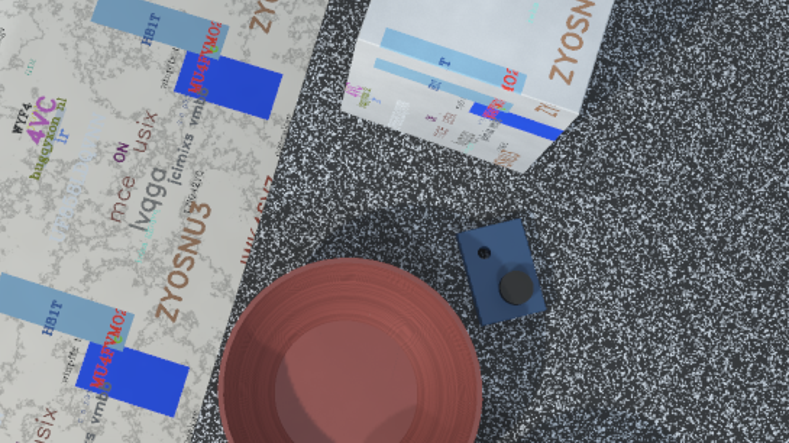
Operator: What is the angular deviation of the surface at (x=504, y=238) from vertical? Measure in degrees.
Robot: 90
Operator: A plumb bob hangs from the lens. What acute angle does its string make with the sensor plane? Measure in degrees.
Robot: 80
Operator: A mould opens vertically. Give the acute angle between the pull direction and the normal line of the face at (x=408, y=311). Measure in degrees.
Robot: 52
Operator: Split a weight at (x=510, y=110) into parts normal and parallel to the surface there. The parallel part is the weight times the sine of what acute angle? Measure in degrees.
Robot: 90
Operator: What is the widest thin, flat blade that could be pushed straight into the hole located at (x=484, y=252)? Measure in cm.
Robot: 1
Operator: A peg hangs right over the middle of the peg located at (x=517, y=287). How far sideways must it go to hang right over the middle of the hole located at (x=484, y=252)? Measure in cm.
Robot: 3
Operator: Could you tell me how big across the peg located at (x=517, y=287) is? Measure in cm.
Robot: 2
